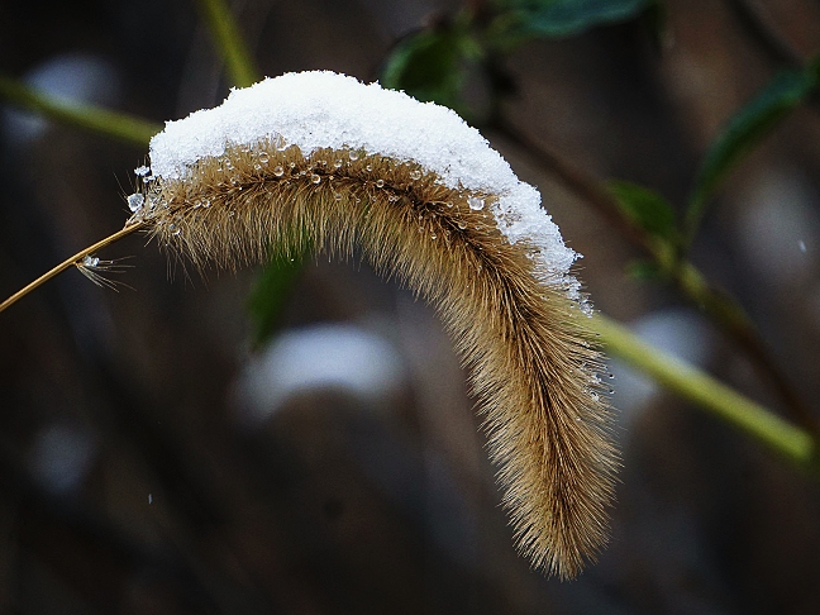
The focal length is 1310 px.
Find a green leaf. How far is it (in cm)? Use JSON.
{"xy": [767, 117], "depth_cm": 19.9}
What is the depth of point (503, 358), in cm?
14.4
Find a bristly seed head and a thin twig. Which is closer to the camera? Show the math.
Bristly seed head: pixel (400, 241), depth ≈ 14.3 cm
Thin twig: pixel (675, 272), depth ≈ 20.6 cm
Compare the depths: 14.3 < 20.6
Closer to the camera: bristly seed head
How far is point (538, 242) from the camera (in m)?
0.140
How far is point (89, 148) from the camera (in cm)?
30.6
